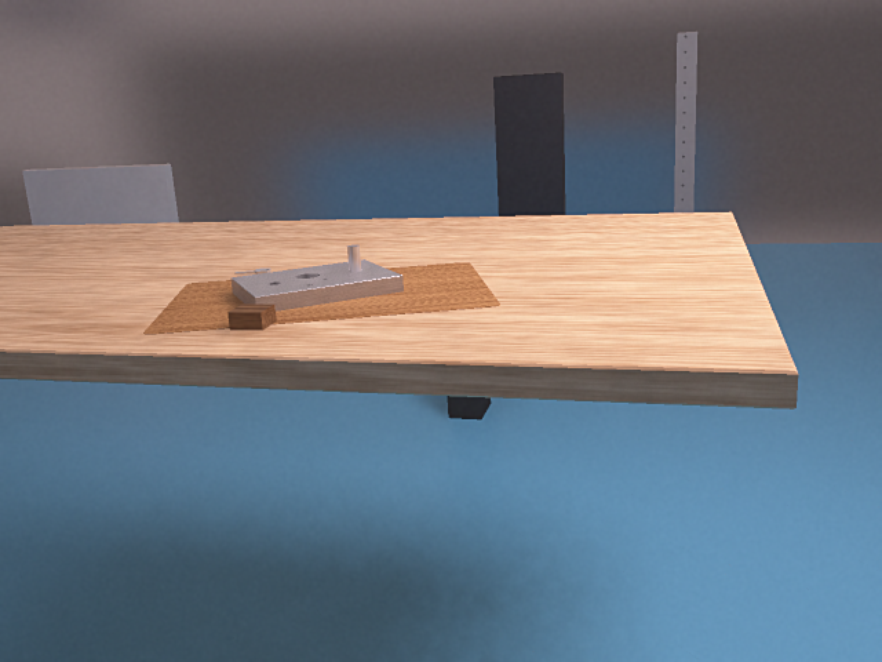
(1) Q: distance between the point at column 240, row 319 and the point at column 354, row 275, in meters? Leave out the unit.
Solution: 0.173
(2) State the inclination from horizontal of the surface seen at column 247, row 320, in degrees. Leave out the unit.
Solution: 89
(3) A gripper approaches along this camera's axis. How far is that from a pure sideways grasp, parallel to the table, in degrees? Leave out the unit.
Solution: 15
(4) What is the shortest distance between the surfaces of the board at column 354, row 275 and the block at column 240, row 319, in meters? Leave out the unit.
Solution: 0.027
